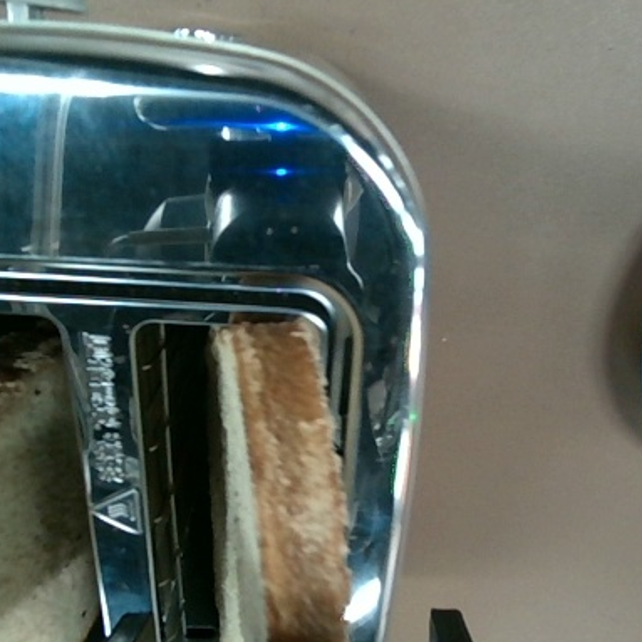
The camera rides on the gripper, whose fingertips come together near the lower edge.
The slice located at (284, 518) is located 6.2 centimeters from the end effector's fingertips.
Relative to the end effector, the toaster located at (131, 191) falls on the left.
